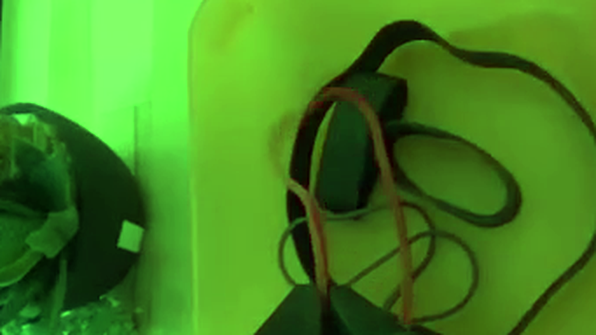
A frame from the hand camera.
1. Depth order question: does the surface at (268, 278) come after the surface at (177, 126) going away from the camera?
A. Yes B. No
B
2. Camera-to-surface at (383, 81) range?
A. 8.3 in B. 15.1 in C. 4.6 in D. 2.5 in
A
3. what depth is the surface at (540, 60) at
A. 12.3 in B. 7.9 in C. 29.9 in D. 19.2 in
B
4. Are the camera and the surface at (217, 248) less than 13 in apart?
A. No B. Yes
B
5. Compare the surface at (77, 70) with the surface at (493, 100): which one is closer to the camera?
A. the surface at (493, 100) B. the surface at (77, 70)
A
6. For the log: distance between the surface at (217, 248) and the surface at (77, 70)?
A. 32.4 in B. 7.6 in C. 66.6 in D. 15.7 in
B
